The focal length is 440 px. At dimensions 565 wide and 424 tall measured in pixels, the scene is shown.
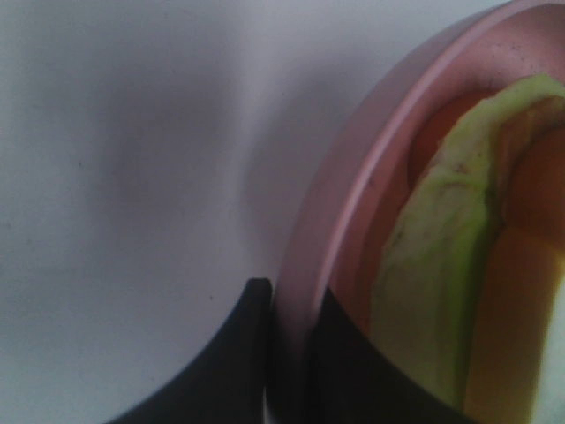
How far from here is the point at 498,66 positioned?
0.143m

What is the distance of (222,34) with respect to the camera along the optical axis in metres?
0.190

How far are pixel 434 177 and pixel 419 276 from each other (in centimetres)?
2.9

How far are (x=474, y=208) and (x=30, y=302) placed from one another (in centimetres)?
15.2

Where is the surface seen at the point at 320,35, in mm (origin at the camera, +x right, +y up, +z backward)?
(19, 79, -219)

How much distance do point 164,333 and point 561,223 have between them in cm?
15.1

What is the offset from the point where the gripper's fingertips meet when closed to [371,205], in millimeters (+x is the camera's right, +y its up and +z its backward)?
(26, 28, -10)

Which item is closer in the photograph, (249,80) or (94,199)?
(94,199)

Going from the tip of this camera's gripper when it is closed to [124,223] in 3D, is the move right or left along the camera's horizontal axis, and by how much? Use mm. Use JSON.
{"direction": "left", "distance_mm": 62}

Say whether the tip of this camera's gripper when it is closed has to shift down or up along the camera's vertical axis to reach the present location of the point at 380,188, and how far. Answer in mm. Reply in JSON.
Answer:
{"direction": "up", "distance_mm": 33}

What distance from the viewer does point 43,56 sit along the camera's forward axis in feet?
0.507

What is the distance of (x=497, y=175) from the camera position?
0.128 metres

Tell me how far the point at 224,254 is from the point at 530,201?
12.5 centimetres

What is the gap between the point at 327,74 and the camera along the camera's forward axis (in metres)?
0.224

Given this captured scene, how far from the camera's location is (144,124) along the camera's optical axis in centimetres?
17.5

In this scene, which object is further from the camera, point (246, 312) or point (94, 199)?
point (94, 199)

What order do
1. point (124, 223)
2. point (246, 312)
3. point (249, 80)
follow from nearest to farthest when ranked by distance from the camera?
point (246, 312) < point (124, 223) < point (249, 80)

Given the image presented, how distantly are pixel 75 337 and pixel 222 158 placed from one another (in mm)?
91

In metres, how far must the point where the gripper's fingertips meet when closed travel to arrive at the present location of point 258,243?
0.090

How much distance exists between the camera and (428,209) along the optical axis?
128 millimetres

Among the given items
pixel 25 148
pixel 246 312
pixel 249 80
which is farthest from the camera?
pixel 249 80

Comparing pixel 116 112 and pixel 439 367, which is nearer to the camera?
pixel 439 367

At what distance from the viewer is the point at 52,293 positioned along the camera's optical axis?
162 millimetres

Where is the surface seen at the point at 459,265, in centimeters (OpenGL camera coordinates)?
(5.1, -2.0, -12.7)

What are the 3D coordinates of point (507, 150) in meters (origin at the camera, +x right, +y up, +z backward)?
(0.065, 0.013, -0.128)

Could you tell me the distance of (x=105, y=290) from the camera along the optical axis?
0.566 ft
